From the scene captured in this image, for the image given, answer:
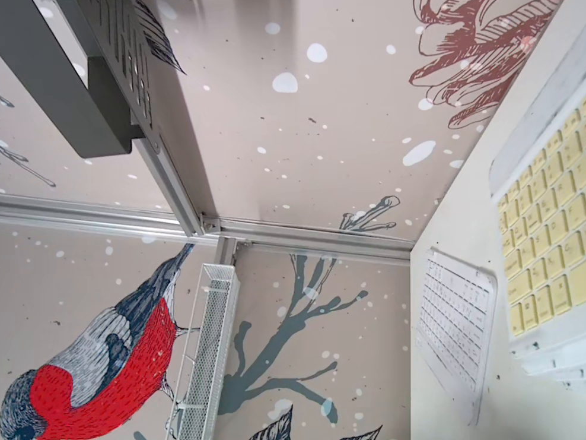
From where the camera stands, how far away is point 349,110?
53.0 cm

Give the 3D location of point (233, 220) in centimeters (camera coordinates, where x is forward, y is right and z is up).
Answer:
(82.0, -10.6, -0.4)

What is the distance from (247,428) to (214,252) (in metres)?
0.313

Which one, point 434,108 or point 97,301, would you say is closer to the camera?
point 434,108

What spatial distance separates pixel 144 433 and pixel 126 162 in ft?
1.350

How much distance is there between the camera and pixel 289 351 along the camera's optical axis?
740 mm

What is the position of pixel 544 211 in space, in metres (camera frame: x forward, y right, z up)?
(0.222, 0.154, 0.006)

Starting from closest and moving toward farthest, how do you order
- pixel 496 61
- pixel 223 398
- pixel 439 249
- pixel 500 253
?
1. pixel 500 253
2. pixel 496 61
3. pixel 439 249
4. pixel 223 398

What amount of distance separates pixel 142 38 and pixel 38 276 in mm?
556

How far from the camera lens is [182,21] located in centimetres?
47.8

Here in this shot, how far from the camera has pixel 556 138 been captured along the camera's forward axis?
0.220m

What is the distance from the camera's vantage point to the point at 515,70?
41.8cm

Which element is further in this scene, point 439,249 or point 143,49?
point 439,249

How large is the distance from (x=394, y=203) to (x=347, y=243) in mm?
157

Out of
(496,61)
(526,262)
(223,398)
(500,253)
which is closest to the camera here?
(526,262)

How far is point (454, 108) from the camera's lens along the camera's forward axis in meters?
0.484

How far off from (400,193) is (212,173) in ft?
1.012

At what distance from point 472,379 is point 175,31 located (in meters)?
0.473

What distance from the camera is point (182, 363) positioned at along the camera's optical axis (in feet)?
2.427

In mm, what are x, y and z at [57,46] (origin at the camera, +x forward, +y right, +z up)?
(295, -140, 97)

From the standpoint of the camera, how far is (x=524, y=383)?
0.942 ft

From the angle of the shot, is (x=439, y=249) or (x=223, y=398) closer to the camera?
(x=439, y=249)

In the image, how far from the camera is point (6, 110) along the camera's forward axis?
0.649 meters
